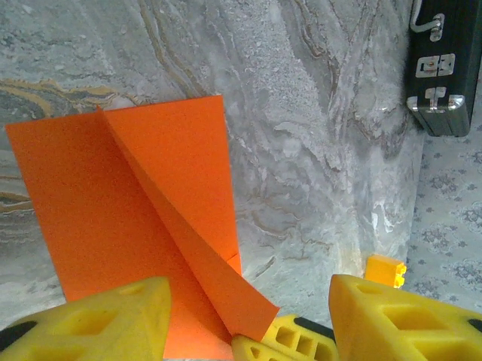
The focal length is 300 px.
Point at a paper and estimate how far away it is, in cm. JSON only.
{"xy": [129, 187], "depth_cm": 13.1}
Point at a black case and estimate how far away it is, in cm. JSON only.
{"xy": [446, 52], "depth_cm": 37.0}
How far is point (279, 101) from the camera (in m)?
0.21
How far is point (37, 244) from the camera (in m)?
0.11
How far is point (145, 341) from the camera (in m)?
0.07
